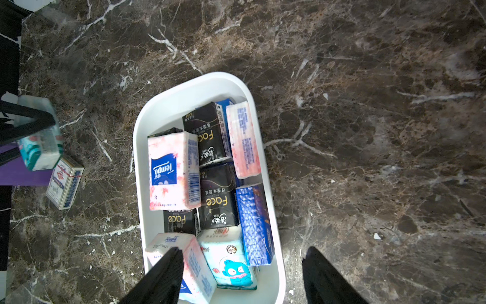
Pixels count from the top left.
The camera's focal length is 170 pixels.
* **the white storage box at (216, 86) depth along approach from the jaw tips:** 14.7 cm.
* **claw alignment to the white storage box:** 2.9 cm left and 6.8 cm up.
